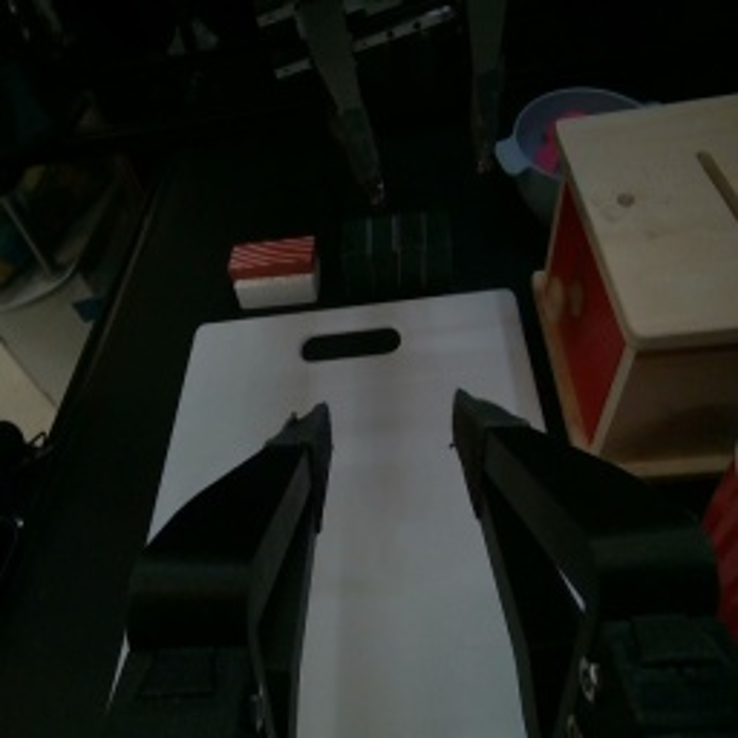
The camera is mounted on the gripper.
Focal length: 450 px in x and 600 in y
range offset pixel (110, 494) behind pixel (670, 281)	0.105 meters.
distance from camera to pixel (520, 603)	0.105 meters.
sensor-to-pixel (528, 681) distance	0.100 meters.
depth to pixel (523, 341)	0.359 meters.
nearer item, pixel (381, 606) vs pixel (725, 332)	Pixel (725, 332).
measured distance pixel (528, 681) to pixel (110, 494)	0.329 meters.
